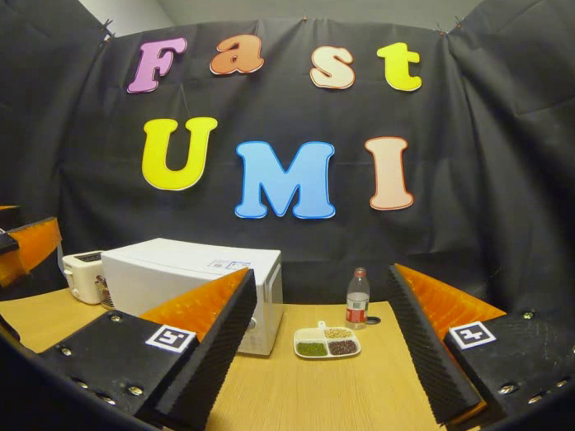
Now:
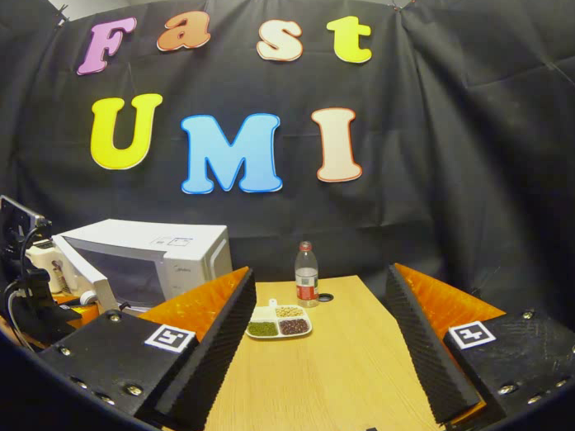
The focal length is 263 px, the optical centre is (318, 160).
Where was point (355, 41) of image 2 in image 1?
[406, 68]
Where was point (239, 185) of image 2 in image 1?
[293, 211]
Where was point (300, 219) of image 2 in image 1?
[352, 245]
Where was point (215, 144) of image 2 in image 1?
[270, 171]
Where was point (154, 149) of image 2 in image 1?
[208, 172]
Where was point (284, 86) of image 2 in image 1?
[337, 114]
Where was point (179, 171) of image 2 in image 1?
[233, 195]
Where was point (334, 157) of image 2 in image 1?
[387, 185]
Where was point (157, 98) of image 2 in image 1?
[212, 122]
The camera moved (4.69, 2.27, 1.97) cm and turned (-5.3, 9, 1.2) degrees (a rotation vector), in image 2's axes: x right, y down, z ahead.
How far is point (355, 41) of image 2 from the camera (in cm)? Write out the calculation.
In image 1: (406, 68)
Lens distortion: too large to triangulate
Depth by eye ≈ 104.2 cm
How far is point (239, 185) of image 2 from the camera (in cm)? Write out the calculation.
In image 1: (293, 211)
Lens distortion: too large to triangulate
Depth by eye ≈ 85.3 cm
